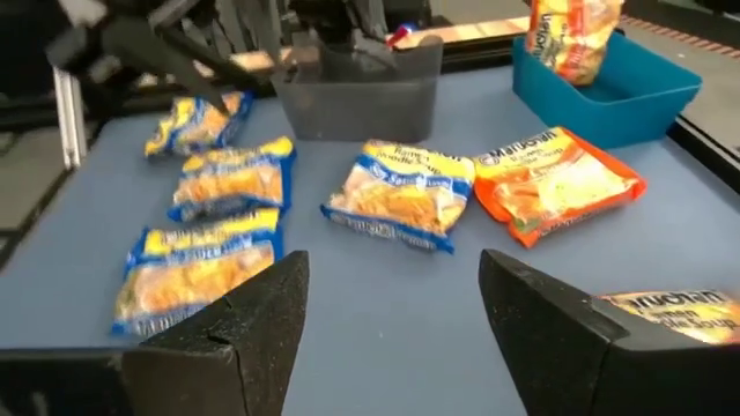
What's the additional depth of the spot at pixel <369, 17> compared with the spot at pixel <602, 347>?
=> 0.451 meters
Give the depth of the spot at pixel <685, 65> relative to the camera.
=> 2.076 meters
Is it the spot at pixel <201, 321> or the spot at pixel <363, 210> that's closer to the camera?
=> the spot at pixel <201, 321>
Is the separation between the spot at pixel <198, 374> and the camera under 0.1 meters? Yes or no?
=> yes
